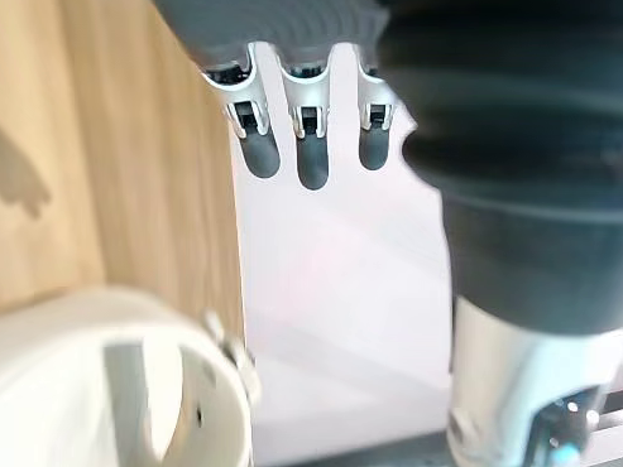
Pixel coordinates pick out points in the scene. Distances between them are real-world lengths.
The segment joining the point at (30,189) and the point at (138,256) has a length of six centimetres.
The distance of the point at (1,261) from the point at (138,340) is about six centimetres.
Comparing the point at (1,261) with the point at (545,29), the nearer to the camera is the point at (545,29).
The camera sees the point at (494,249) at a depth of six centimetres.
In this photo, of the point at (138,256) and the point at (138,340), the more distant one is the point at (138,256).
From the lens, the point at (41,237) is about seventeen centimetres away.
